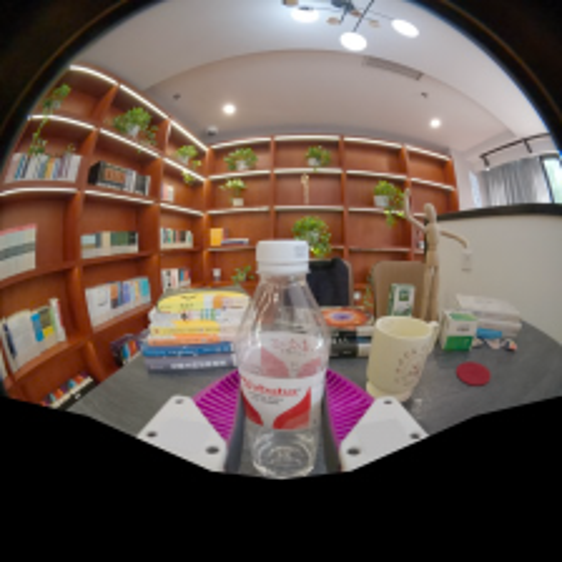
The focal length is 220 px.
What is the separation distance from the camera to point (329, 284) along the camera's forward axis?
1.043 metres

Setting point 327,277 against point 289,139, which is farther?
point 289,139

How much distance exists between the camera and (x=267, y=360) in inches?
4.36

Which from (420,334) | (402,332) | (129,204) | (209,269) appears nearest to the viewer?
(420,334)

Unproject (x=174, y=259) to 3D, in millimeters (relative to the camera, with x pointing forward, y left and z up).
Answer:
(2212, 1186, 227)

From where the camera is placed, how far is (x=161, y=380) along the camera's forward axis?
31.0cm

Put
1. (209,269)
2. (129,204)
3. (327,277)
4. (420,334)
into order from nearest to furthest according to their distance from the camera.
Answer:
(420,334)
(327,277)
(129,204)
(209,269)

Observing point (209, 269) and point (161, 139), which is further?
point (209, 269)

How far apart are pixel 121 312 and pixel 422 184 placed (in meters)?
3.357

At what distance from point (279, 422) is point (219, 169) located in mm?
2904

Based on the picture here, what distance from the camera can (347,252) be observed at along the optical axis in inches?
90.05

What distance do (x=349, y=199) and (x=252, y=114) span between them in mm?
1468

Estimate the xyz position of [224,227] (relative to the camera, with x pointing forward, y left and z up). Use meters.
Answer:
(2.588, 0.707, 0.655)

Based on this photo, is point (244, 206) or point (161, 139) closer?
point (161, 139)

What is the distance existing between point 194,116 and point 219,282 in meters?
2.056

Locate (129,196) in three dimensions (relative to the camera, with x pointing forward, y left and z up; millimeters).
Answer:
(1216, 1111, 606)

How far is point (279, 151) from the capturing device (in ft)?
7.614

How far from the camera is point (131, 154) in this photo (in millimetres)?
1247

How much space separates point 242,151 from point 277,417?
102.41 inches

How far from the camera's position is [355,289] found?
2.414 m

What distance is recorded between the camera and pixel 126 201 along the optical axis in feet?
4.371

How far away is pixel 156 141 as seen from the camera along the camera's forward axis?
147.9 centimetres

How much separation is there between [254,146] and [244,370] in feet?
9.248
